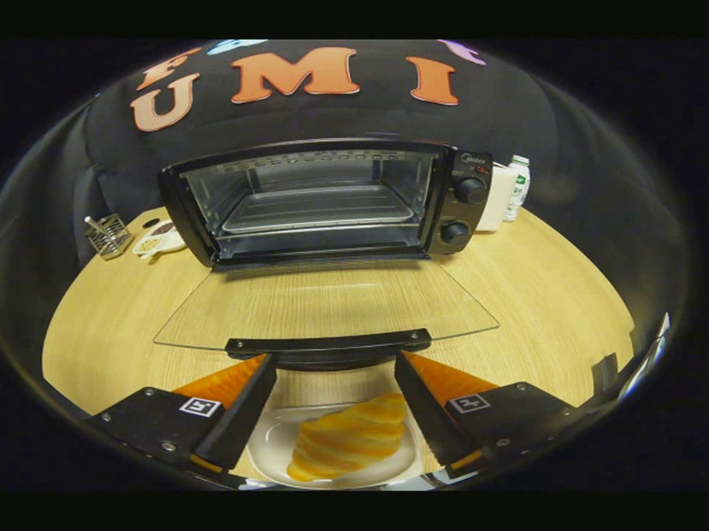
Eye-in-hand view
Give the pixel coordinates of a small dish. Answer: (x=160, y=237)
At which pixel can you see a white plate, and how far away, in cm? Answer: (x=263, y=443), 13.5 centimetres
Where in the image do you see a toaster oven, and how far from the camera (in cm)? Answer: (x=329, y=202), 35.3 centimetres
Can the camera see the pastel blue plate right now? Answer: No
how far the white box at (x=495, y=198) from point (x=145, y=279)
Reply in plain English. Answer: The distance separating the white box at (x=495, y=198) and point (x=145, y=279) is roughly 61.6 centimetres.
